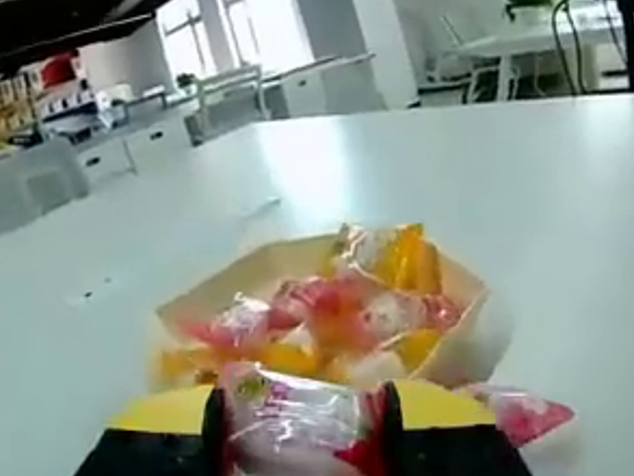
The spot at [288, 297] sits 11.1 in from the camera.
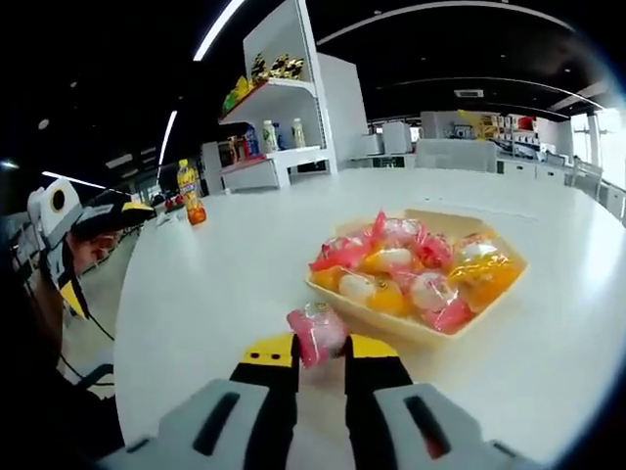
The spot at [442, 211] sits 13.2 in from the camera.
